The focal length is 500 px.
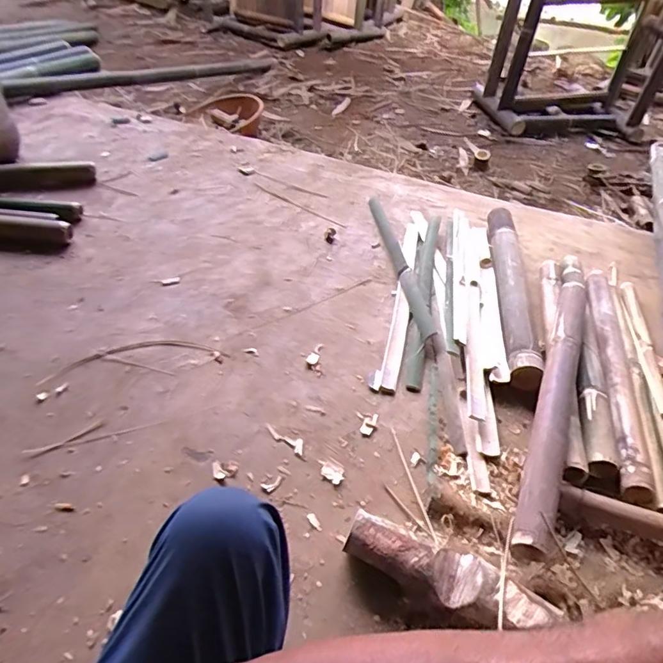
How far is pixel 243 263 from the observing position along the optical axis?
127.2 cm

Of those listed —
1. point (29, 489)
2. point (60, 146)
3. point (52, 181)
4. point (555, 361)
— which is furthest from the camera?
point (60, 146)

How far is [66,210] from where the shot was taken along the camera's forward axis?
1.261 meters

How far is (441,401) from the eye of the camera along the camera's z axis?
1.002m

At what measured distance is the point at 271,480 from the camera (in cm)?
86.7

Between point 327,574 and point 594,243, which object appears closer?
point 327,574

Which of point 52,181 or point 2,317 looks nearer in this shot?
point 2,317

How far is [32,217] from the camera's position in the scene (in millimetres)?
1213

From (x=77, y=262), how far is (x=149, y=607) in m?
0.977

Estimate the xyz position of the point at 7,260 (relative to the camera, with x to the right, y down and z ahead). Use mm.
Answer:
(-734, -160, 1137)

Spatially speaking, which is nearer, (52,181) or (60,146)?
(52,181)

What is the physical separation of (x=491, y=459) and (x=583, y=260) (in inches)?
30.18

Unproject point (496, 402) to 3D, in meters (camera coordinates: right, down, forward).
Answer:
(0.334, 0.144, 1.014)

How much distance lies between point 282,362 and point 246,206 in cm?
55.5

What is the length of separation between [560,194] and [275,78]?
1542 mm

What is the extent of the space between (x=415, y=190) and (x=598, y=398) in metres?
0.924

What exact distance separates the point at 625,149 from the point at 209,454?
2.377 metres

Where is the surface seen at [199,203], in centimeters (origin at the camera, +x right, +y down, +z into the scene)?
(-38.4, -37.1, 146.1)

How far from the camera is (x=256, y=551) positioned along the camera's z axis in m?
0.400

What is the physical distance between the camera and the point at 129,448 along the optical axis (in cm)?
87.5

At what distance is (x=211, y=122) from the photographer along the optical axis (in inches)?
83.41

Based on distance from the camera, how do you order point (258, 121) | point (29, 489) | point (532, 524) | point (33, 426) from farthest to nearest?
1. point (258, 121)
2. point (33, 426)
3. point (29, 489)
4. point (532, 524)

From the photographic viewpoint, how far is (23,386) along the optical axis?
0.936 meters
